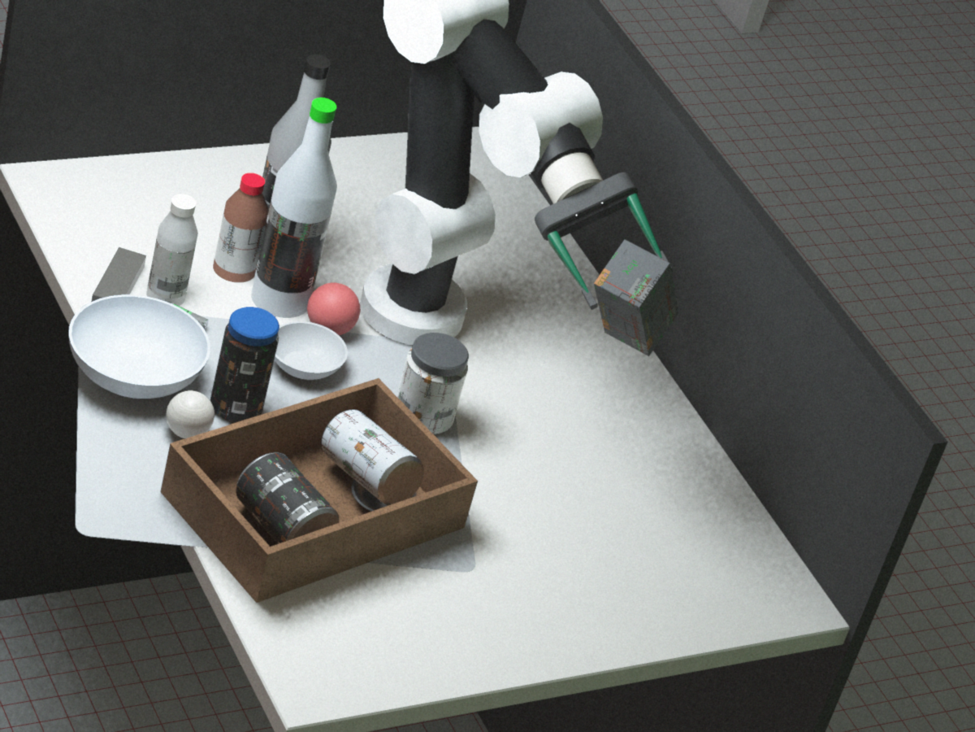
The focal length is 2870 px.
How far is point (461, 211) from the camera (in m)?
3.550
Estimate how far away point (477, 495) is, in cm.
343.3
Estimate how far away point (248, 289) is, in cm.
364.4
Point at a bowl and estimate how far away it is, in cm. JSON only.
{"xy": [309, 350], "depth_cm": 356.7}
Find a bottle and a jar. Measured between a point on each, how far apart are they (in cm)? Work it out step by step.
Bottle: pixel (242, 231), depth ~ 360.0 cm
Jar: pixel (244, 363), depth ~ 337.5 cm
Difference in the image plane ~ 16.8 cm
Depth difference = 360.0 - 337.5 = 22.5 cm
Distance = sqrt(difference in the image plane**2 + depth difference**2) = sqrt(16.8**2 + 22.5**2) = 28.1 cm
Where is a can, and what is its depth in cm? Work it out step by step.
Position in the image: (283, 498)
Edge pixels: (260, 523), (308, 480)
Size in the image = sqrt((308 - 260)**2 + (523 - 480)**2) = 64 px
Physical size ~ 7.3 cm
Distance from the camera = focal length * physical size / size in the image = 2870 * 7.3 / 64 = 327.4 cm
